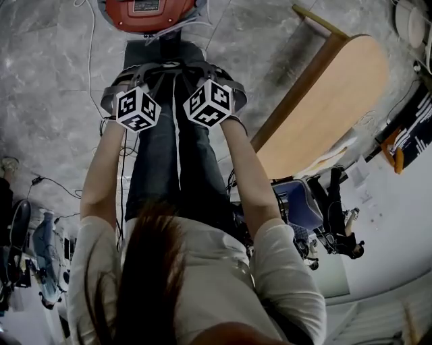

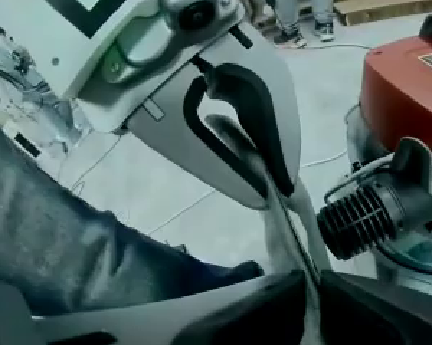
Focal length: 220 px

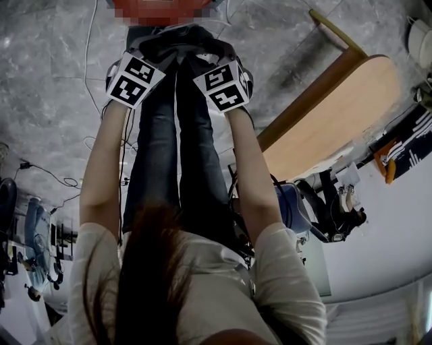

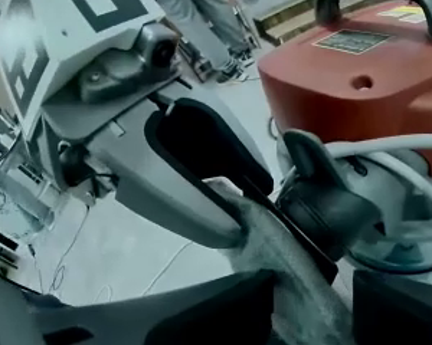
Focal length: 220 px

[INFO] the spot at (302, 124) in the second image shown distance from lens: 800 millimetres
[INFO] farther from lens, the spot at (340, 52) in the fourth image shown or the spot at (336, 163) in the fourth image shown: the spot at (340, 52) in the fourth image shown
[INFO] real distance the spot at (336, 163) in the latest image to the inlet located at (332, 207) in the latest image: 26 millimetres
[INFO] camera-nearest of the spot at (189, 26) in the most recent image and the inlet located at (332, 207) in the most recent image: the inlet located at (332, 207) in the most recent image
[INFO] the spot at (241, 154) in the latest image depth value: 157 millimetres
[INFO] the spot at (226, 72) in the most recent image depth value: 1393 millimetres
